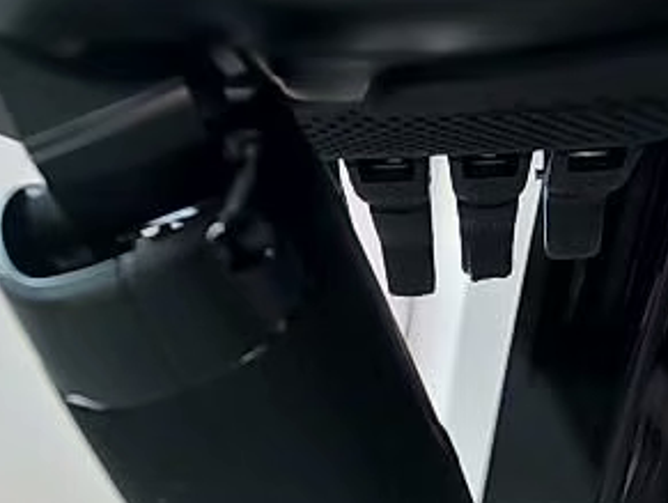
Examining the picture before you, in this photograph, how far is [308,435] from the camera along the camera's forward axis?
0.066 metres

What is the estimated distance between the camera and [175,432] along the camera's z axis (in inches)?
2.56

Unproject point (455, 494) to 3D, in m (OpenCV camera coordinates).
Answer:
(0.014, 0.029, 0.078)

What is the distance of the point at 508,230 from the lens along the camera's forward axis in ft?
0.487

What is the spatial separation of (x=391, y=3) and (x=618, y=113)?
0.028m

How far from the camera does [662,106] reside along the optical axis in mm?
65

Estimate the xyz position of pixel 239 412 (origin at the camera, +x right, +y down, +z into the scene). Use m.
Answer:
(-0.009, 0.015, 0.064)

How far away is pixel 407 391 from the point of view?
0.074m

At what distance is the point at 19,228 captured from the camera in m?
0.067

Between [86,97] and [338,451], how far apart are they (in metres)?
0.038

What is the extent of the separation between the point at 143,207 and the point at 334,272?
0.70 inches

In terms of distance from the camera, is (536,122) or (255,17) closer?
(255,17)

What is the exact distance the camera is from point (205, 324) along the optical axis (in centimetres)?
6.1

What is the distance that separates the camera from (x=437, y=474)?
7.5 centimetres

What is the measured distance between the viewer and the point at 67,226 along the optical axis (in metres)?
0.066

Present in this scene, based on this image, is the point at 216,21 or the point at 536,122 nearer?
the point at 216,21

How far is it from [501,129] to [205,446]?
0.050 m

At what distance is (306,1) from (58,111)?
0.023 m

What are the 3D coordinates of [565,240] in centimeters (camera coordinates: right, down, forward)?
(5.4, -0.3, 15.9)
